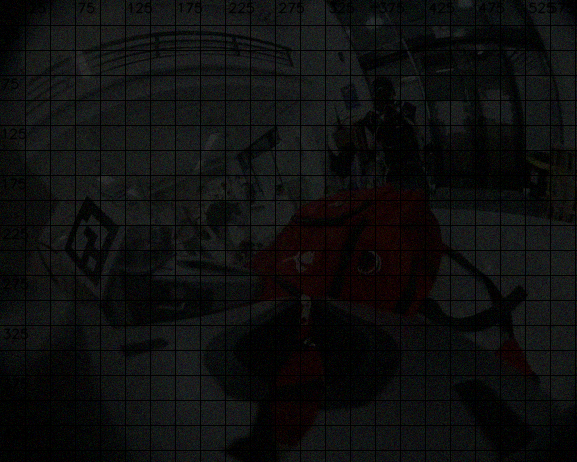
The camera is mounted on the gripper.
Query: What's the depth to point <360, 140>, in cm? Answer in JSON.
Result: {"value_cm": 196.8}
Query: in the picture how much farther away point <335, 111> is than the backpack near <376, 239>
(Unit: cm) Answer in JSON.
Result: {"value_cm": 181.8}
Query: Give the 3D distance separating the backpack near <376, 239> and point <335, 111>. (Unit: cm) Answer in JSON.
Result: {"value_cm": 280.6}
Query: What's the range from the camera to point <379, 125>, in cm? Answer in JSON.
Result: {"value_cm": 75.7}
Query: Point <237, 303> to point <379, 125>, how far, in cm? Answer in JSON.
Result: {"value_cm": 119.0}
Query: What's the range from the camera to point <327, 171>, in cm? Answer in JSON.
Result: {"value_cm": 273.6}
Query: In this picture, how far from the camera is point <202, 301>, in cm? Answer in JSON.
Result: {"value_cm": 12.8}
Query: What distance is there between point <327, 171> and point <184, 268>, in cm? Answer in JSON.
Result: {"value_cm": 300.1}
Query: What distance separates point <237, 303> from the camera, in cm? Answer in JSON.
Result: {"value_cm": 13.5}
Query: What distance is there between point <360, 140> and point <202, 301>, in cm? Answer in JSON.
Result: {"value_cm": 267.1}
